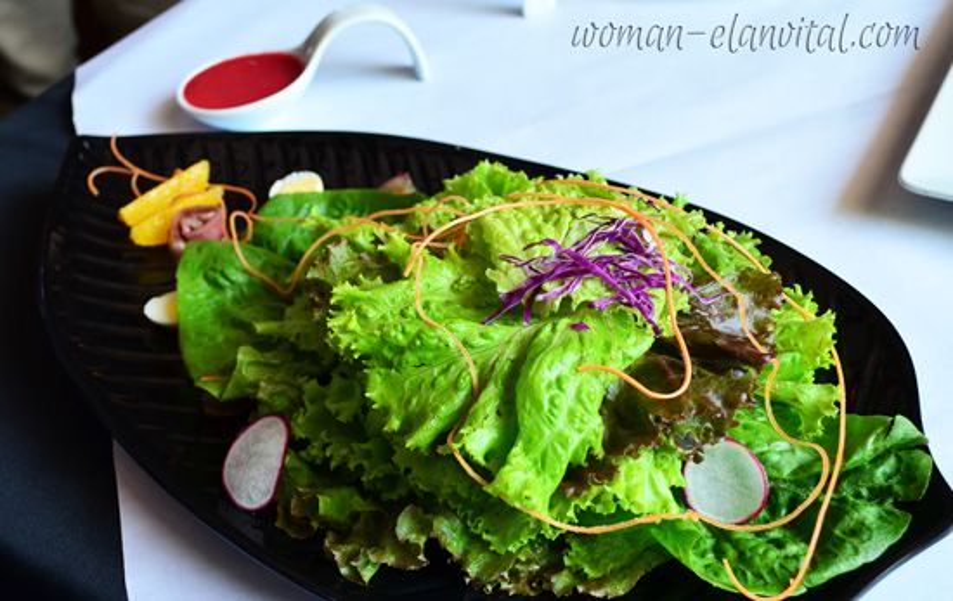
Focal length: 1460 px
Which thing is bigger actually, the red sauce in bowl or the radish slice at pixel (255,463)? red sauce in bowl
Can you estimate how wide the red radish slice with white flesh at pixel (726,484) actually is (cm)? Digits only. 3.1
How long is the sliced mango strip at pixel (167,217) in actual size (cm)? Digits only. 4.7
